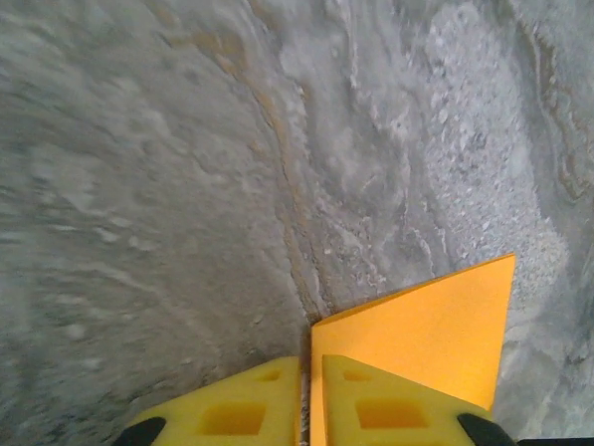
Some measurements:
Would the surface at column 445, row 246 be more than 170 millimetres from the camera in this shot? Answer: no
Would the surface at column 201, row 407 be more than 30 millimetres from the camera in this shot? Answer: yes
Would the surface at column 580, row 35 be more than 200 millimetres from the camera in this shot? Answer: no
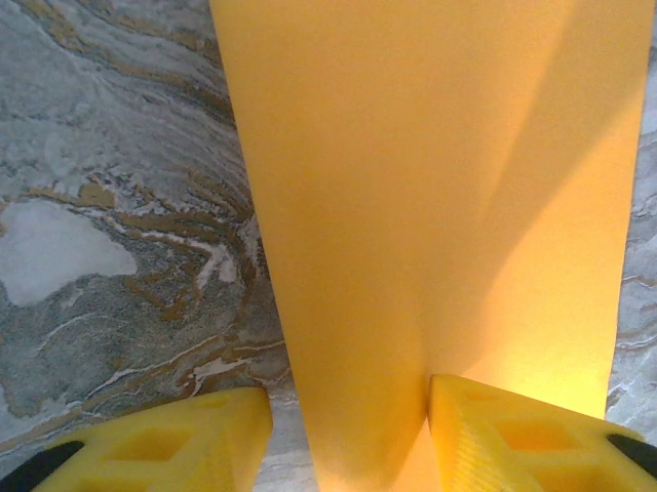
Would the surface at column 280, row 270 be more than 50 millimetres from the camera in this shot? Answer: yes
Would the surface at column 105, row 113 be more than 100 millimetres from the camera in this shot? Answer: no
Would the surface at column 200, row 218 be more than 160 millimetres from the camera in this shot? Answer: no
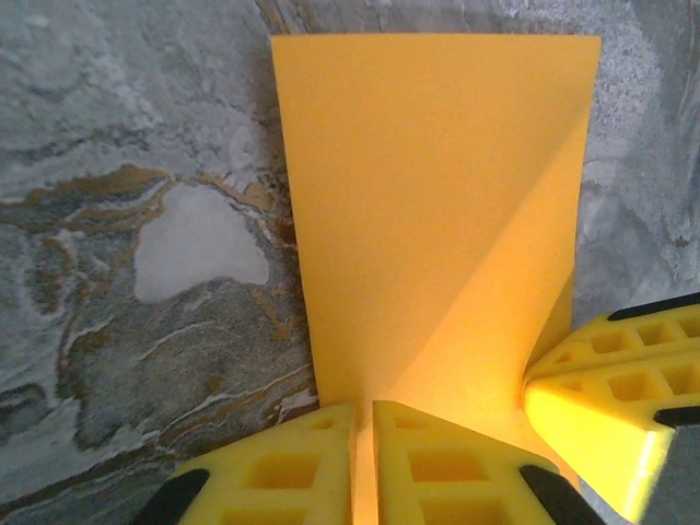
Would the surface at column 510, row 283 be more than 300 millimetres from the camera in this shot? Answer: no
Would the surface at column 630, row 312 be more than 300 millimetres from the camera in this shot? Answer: no
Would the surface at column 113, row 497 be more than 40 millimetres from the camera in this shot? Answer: yes
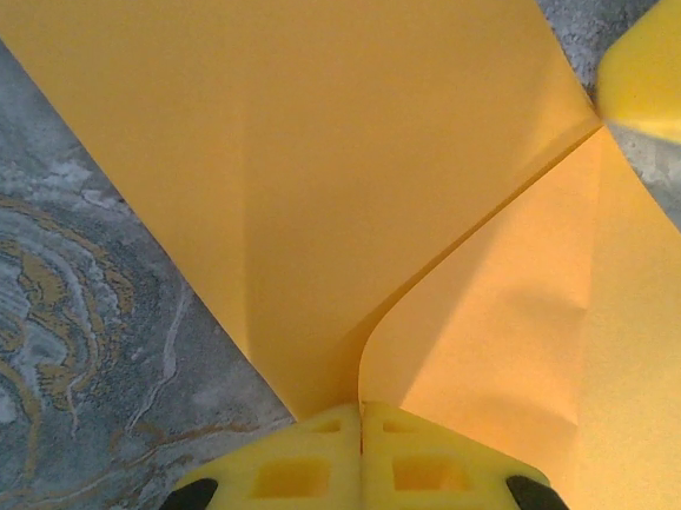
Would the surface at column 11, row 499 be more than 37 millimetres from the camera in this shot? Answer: yes
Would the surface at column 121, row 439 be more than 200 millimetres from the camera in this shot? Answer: no
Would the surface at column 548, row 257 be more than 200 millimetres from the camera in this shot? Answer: no
